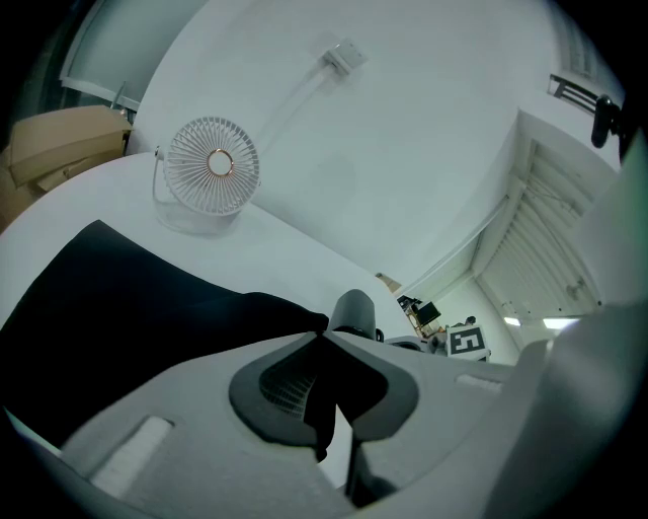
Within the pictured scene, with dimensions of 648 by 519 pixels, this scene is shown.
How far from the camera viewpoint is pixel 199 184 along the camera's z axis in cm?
16.1

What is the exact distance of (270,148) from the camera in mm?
378

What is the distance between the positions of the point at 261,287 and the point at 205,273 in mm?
95

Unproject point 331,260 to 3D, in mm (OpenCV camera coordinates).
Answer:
(37, 16, 548)

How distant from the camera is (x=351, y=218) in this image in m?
0.656

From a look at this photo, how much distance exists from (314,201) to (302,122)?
10.46 inches

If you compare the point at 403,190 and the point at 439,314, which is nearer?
the point at 403,190

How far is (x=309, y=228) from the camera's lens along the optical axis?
623 millimetres

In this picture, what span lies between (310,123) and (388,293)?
79.8cm

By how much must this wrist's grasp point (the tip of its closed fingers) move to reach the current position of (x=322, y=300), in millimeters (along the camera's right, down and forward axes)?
(-5, 51, 237)

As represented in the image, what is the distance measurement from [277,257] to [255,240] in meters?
0.063

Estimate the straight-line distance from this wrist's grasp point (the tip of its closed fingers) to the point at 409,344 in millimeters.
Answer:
235

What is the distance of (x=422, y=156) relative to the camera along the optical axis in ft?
1.699

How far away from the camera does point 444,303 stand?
294.8 cm

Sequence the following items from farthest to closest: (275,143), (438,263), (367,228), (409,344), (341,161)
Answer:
(438,263), (367,228), (341,161), (275,143), (409,344)

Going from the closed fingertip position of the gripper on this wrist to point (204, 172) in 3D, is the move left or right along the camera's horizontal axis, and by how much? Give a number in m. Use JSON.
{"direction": "left", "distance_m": 0.165}

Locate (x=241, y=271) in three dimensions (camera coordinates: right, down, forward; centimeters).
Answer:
(-13.7, 2.7, 24.5)

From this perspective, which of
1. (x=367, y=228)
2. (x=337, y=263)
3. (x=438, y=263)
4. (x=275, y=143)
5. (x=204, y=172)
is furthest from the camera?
(x=438, y=263)

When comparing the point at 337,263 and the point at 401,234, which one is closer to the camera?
the point at 337,263

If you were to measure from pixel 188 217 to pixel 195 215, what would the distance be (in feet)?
0.052

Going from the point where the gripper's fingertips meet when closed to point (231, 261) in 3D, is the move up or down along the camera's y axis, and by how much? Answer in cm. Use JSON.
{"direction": "up", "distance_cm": 4.4}

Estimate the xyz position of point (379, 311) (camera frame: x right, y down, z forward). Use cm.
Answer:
(21.1, 20.5, 51.8)

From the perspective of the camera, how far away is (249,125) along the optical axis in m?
0.313

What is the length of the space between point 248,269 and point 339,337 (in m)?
0.219

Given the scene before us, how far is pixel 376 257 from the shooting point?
3.039ft

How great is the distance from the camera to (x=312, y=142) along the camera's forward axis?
1.318 feet
